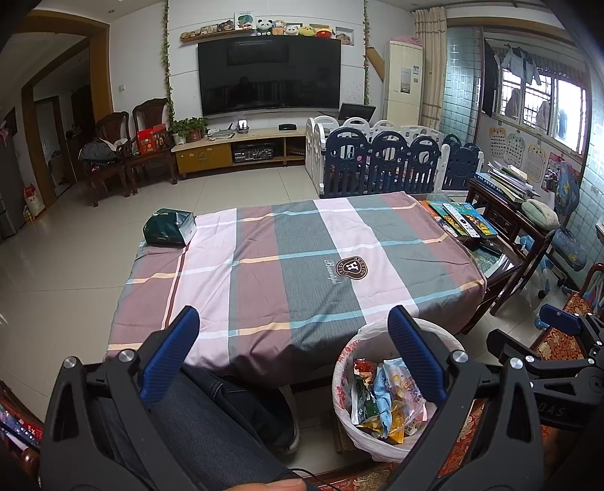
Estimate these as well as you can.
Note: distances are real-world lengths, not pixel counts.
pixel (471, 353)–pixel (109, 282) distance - 213.9 cm
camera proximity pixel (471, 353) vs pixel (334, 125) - Pixel (471, 353)
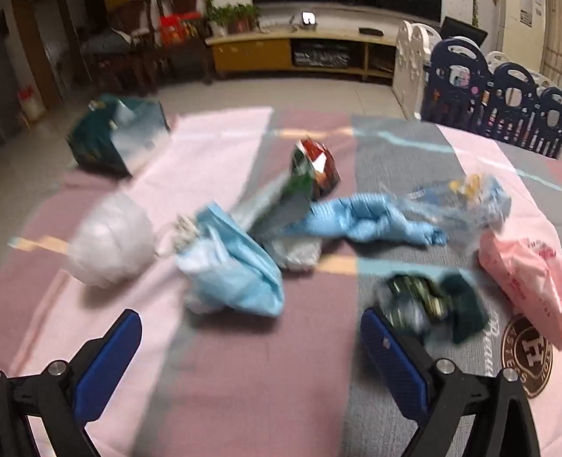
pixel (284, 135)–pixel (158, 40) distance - 245.5 cm
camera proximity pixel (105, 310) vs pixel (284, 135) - Pixel (105, 310)
